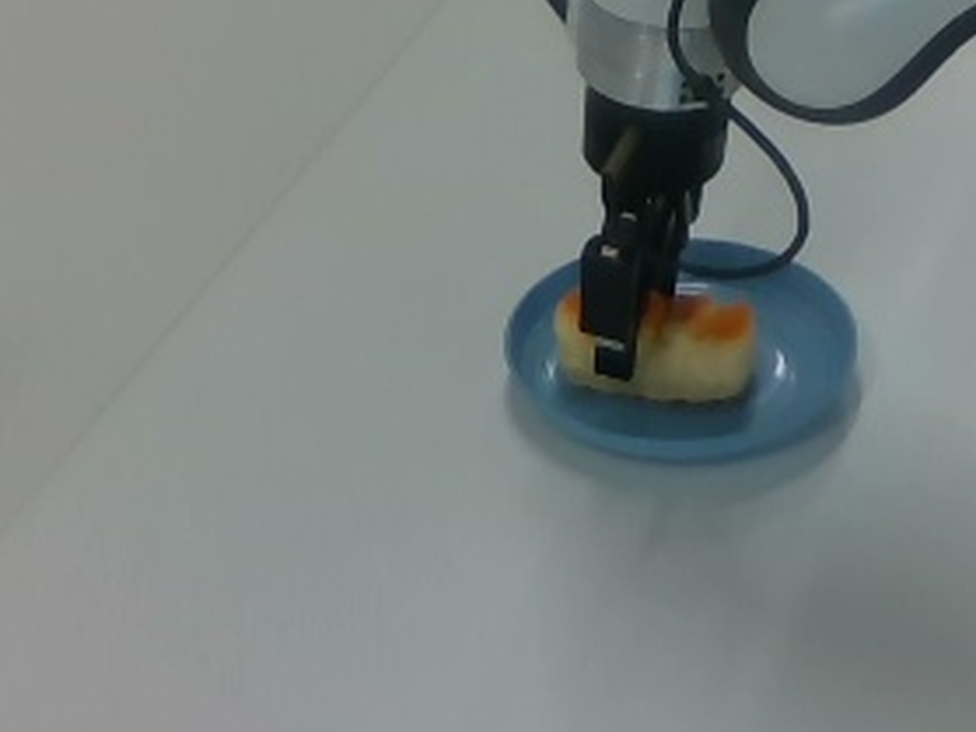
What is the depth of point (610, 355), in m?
1.134
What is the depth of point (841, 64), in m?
0.891
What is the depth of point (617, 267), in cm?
106.7
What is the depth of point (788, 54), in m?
0.894
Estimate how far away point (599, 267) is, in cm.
107.2
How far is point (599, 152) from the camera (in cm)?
107.3
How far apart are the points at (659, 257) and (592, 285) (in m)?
0.046
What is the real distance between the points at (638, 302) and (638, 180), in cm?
7.5
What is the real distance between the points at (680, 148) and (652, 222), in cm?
5.2
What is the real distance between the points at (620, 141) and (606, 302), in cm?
8.4
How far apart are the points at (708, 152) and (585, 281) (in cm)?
8.9
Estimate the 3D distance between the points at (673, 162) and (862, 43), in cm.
19.0
